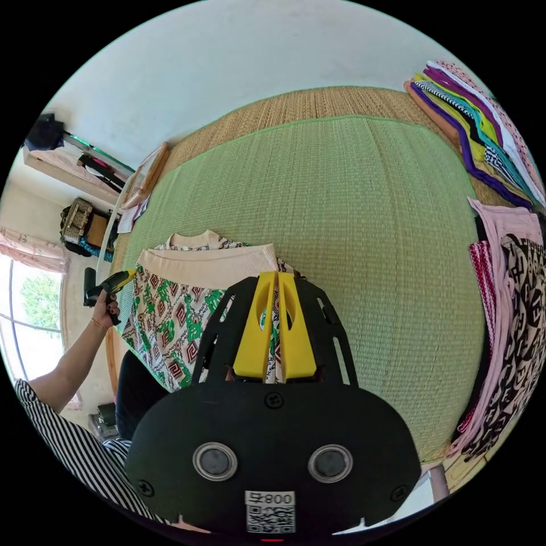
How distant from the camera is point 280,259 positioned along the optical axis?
13.46 inches

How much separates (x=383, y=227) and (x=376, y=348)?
0.23 m

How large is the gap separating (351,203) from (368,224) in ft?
0.20

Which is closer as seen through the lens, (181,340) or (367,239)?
(367,239)

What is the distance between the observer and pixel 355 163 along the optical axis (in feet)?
0.98

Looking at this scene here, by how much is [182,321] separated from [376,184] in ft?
2.06

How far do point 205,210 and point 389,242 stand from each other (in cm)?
52.6

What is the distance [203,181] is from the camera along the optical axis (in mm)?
518

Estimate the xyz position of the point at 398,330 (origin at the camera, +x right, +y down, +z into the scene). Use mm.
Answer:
(229, 94, 221)

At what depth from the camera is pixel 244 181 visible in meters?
0.43

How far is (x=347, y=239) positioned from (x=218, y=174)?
49.9 cm

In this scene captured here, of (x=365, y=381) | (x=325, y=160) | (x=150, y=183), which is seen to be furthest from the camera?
(x=150, y=183)

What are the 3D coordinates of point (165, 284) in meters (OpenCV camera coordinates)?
(-0.377, 0.021, 0.494)

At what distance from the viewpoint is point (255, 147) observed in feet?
1.45

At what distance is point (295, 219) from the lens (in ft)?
1.12

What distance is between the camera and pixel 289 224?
1.133ft

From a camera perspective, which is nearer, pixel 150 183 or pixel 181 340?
pixel 181 340

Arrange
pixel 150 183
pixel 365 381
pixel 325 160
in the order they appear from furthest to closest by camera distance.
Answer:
pixel 150 183, pixel 325 160, pixel 365 381

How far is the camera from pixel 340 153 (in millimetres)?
318

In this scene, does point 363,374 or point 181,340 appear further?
point 181,340

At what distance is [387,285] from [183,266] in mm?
541

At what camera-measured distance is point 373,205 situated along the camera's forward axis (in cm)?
27.1

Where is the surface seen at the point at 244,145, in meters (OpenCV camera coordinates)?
(-0.099, -0.494, 0.466)
